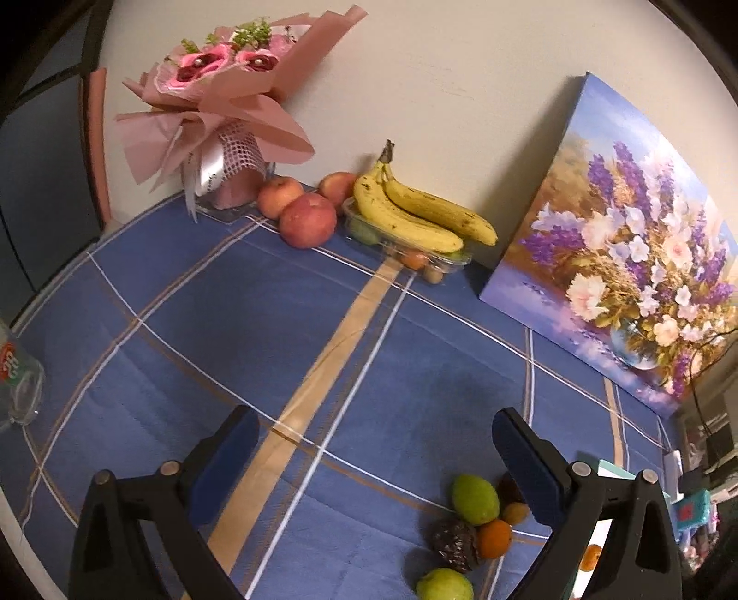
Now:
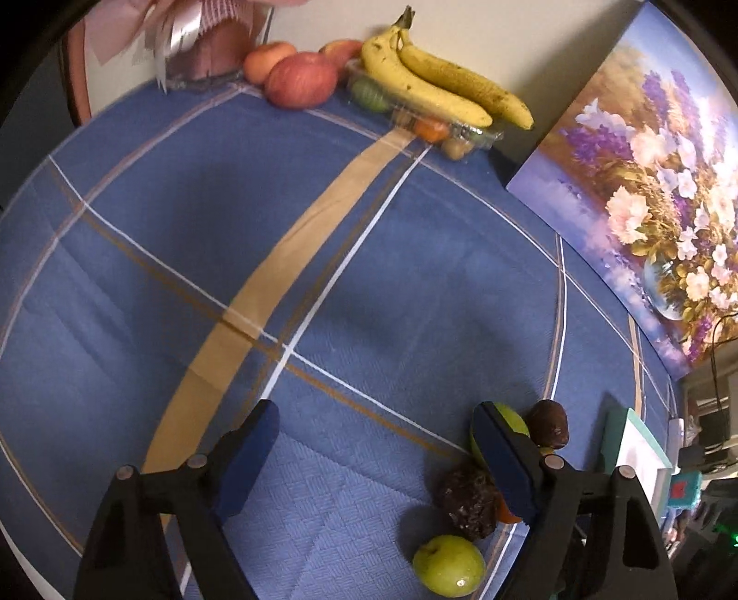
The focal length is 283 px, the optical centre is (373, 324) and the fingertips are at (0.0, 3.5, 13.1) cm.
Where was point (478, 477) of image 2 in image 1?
[458, 525]
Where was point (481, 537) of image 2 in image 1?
[468, 569]
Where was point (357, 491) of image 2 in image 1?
[373, 539]
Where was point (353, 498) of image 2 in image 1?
[370, 544]
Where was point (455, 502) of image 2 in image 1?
[442, 543]
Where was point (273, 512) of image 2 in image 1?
[314, 555]
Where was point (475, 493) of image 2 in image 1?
[455, 535]
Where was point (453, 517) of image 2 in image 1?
[442, 554]
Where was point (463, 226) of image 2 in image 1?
[444, 344]
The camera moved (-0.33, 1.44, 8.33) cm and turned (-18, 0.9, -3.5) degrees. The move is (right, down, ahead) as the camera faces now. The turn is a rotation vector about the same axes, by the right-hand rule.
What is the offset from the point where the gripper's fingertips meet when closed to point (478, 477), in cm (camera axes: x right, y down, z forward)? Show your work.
Same point in image 1: (458, 525)
Lens distortion: too large to triangulate
Depth by eye ≈ 13.4 cm
Right of the camera ≈ 5.9 cm
Down from the camera ≈ 8.6 cm
From the fingertips = (right, down, depth) - fingertips = (5.9, 8.6, 13.4) - (0.0, 3.5, 13.1) = (5.9, 5.1, 0.3) cm
Between the fingers? no
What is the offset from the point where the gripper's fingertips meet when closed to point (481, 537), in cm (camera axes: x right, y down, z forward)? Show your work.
Same point in image 1: (468, 569)
Lens distortion: too large to triangulate
Depth by eye ≈ 13.0 cm
Right of the camera ≈ 6.7 cm
Down from the camera ≈ 13.2 cm
From the fingertips = (right, down, depth) - fingertips = (6.7, 13.2, 13.0) - (0.0, 3.5, 13.1) = (6.7, 9.7, -0.1) cm
Between the fingers? no
